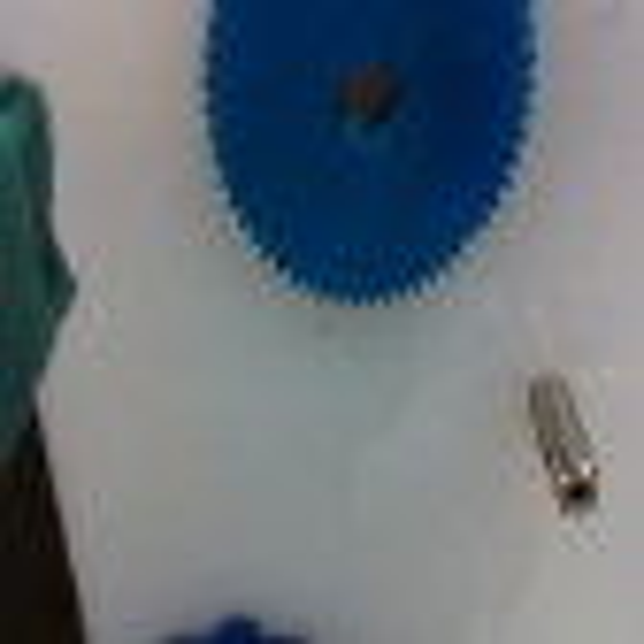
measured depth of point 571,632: 13.6 in
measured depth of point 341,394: 11.4 in
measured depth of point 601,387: 11.4 in
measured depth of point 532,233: 10.4 in
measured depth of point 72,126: 10.0 in
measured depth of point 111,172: 10.2 in
